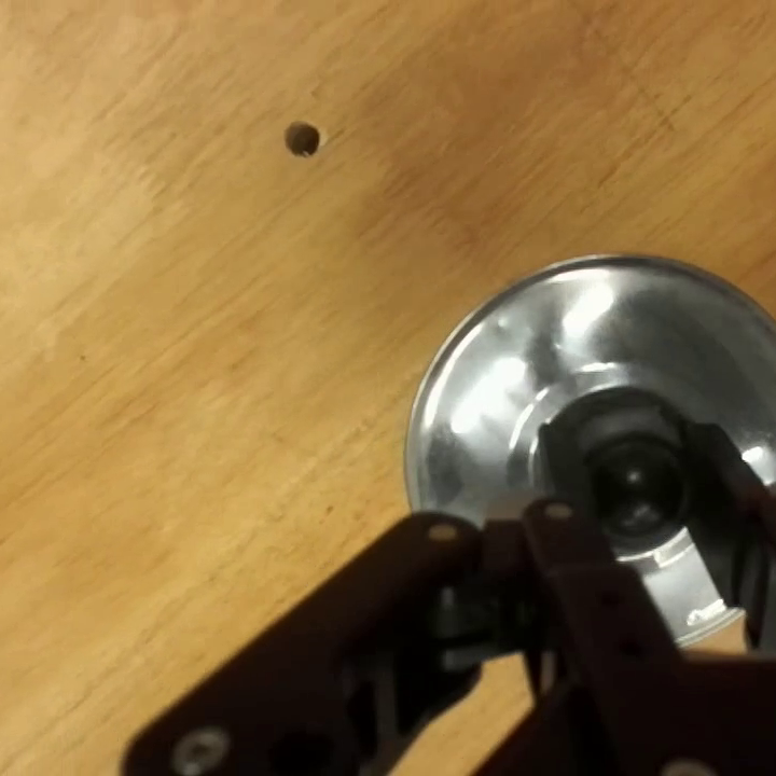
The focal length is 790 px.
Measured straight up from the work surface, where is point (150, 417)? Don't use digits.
zero inches
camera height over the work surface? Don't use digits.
nine inches
